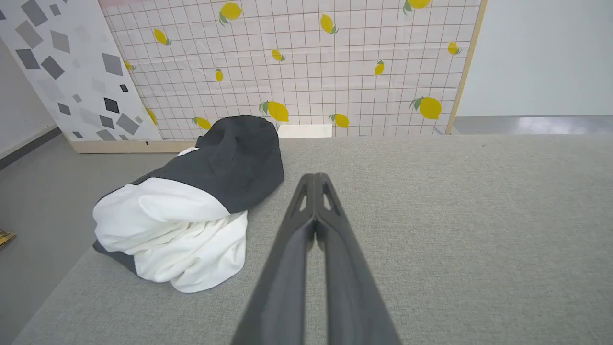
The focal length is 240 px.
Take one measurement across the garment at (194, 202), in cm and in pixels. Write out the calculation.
Physical size ≈ 15.0 cm
Endpoints: (167, 162), (239, 271)
Apparent size = sqrt((239 - 167)^2 + (271 - 162)^2) = 131 px
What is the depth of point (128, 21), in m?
0.770
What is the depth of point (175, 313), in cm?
21.4
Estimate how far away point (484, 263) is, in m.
0.225
